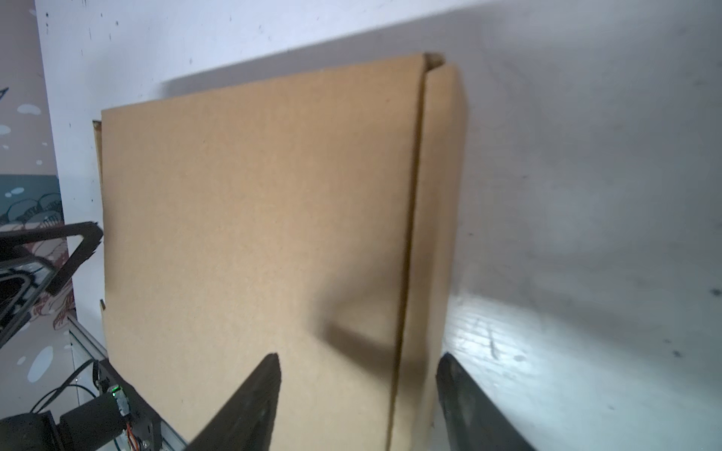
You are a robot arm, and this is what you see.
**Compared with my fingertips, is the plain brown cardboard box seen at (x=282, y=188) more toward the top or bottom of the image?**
top

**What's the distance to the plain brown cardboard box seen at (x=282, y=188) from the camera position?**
10.9 cm

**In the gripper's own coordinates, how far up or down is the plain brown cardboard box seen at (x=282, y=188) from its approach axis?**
up: 5.0 cm

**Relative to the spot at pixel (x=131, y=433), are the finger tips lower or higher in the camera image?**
higher

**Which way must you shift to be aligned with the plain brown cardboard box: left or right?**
left

